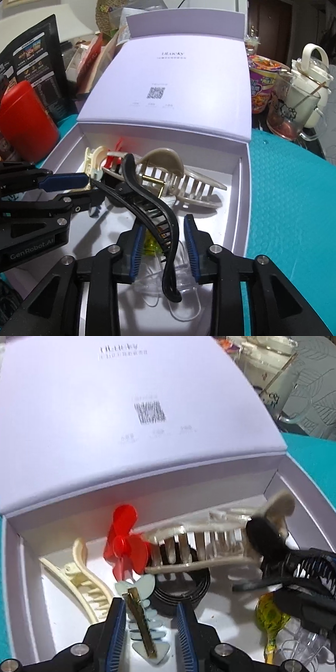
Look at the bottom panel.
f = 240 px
- Say whether the open lavender box located at (14, 592) is located less than 0.07 metres from the camera that shot this.
= No
- Looking at this photo, what's the depth of the red bow clip located at (126, 548), in meters? Number only.
= 0.136
- Please tell me the depth of the yellow-green clip located at (268, 615) as seen from the camera. [meters] Number only.
= 0.131
